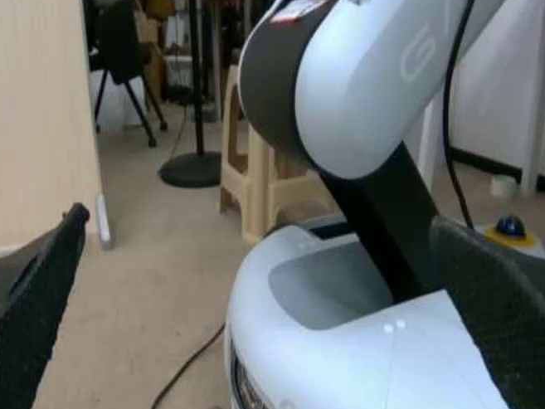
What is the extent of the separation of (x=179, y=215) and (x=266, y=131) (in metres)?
1.045

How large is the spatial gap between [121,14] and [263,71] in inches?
74.77

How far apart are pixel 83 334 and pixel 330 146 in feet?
2.436

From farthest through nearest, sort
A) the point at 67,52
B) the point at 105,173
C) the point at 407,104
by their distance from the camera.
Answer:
the point at 105,173
the point at 67,52
the point at 407,104

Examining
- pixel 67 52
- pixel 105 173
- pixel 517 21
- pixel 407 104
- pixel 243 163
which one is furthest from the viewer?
pixel 105 173

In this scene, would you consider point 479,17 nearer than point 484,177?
Yes

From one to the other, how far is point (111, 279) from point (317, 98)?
89.0 cm

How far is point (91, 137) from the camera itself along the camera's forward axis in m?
1.272

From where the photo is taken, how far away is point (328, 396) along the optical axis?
0.442 meters

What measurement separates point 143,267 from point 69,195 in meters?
0.357

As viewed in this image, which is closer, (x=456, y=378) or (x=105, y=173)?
(x=456, y=378)

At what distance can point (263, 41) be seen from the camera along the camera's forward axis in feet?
1.612

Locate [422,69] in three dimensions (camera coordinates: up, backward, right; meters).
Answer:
(0.096, -0.405, 0.141)

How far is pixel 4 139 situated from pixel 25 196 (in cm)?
14.4

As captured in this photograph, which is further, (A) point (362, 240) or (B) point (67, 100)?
(B) point (67, 100)

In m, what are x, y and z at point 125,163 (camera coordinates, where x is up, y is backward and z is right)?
(0.164, -2.052, -0.769)

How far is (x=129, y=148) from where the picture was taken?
2281mm

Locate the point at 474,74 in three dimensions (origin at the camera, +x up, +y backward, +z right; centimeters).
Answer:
(41.5, -184.5, 85.7)

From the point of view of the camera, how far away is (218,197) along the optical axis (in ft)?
5.370

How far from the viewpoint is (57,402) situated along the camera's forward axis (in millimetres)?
715

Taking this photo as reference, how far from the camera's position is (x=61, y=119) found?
1222 mm

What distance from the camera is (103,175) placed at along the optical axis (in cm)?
185.8

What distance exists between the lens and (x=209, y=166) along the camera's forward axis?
6.120 ft
